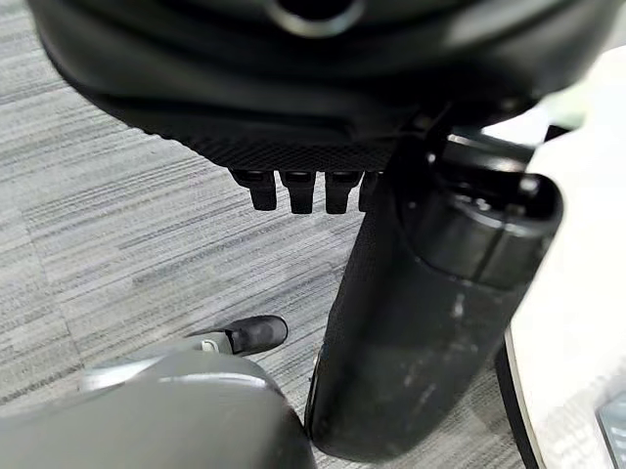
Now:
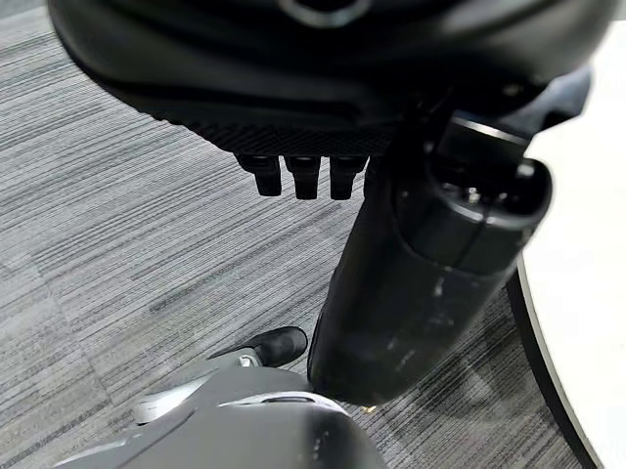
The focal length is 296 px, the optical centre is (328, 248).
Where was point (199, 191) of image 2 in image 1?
[197, 168]
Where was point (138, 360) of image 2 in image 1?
[115, 329]
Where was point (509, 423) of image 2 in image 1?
[479, 439]
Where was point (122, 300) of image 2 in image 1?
[107, 268]
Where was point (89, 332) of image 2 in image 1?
[70, 295]
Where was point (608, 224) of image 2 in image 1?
[601, 252]
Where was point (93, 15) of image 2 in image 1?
on the gripper
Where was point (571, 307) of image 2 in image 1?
[549, 332]
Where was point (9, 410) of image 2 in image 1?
out of view
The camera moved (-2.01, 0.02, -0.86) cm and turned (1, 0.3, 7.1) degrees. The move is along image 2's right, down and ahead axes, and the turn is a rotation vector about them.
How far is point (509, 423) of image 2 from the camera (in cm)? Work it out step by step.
In image 1: (479, 439)
Lens distortion: small
Corrected for the turn = (479, 439) rotated by (-1, -0.3, -7.1) degrees = (502, 426)
Shift in x = 502 - 509 = -7 px, too small to triangulate
Estimated depth ~ 62.4 cm
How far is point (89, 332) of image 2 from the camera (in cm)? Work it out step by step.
In image 1: (70, 295)
Lens distortion: small
Corrected for the turn = (70, 295) rotated by (-1, -0.3, -7.1) degrees = (74, 332)
Shift in x = 74 - 89 = -15 px
Pixels from centre = 74 - 328 = -254 px
Depth = (focal length * move right - pixels from centre * move ahead) / shift = (296 * (-2.01) - (-254) * (-0.86)) / (-15) = (-594.96 - 218.44) / (-15) = -813.4 / (-15) = 54.2 cm
